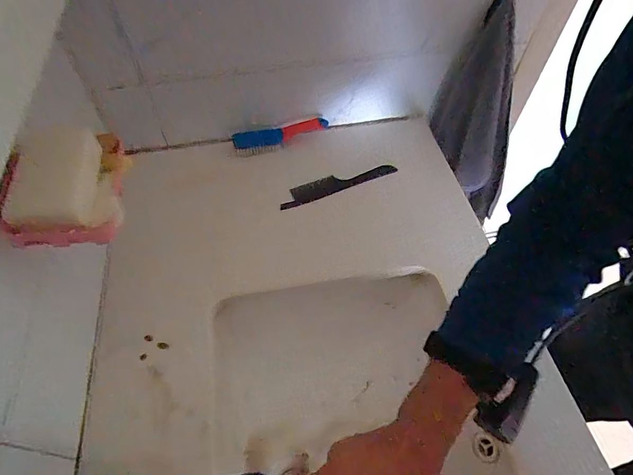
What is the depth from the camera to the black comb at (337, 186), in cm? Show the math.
Opposite edges: (280, 205), (396, 167)
Physical size across the line of sight ≈ 19.2 cm
Size in pixels = √((396 - 280)² + (205 - 167)²) = 122 px
Focal length ≈ 390 px
Distance = focal length × physical size / size in pixels = 390 × 19.2 / 122 = 61.4 cm
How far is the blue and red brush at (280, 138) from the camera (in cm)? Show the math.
Opposite edges: (233, 145), (328, 126)
Physical size across the line of sight ≈ 15.9 cm
Size in pixels = √((328 - 233)² + (145 - 126)²) = 97 px
Distance = focal length × physical size / size in pixels = 390 × 15.9 / 97 = 63.9 cm
